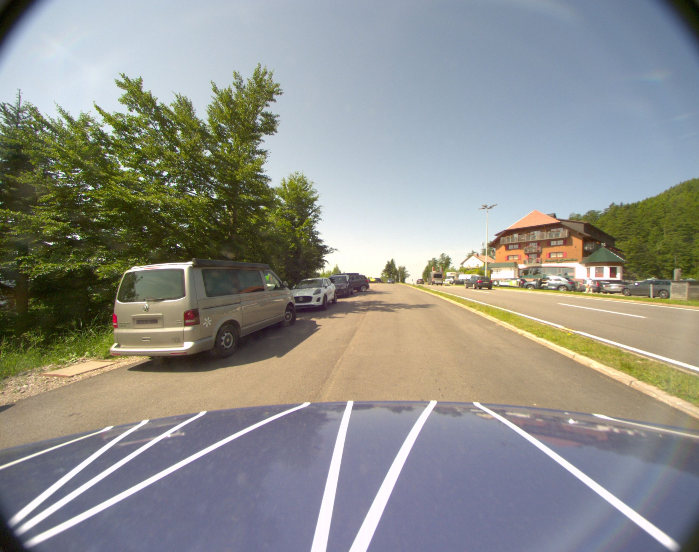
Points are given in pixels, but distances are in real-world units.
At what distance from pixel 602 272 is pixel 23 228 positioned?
249ft

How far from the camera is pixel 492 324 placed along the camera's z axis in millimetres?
7602

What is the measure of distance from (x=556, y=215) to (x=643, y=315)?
70.1m

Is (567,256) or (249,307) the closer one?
(249,307)

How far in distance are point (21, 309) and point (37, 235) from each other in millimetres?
3599

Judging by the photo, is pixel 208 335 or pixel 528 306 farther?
pixel 528 306

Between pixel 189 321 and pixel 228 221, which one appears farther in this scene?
pixel 228 221

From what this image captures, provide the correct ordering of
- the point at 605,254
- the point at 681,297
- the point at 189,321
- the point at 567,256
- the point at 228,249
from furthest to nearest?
the point at 567,256 > the point at 605,254 > the point at 681,297 > the point at 228,249 > the point at 189,321

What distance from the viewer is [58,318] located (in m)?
9.35

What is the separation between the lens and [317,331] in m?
7.57

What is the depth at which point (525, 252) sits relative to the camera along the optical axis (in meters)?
63.4

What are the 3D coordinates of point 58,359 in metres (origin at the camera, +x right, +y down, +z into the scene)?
(-6.45, 1.77, 5.41)

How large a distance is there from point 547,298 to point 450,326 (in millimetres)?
11866

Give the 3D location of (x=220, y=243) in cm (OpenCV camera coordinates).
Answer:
(-536, -144, 1012)

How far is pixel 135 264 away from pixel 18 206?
450 cm

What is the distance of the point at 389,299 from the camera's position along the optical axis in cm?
1584

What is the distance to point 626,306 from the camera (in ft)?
37.4

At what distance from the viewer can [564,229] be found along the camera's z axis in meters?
57.1

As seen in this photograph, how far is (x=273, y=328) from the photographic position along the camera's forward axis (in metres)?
6.82

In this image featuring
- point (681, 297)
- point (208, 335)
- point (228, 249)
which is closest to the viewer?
point (208, 335)

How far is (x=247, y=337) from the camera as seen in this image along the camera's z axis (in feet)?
18.7

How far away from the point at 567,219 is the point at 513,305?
6360 centimetres

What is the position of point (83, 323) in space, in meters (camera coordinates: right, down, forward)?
(-10.68, 1.79, 9.81)
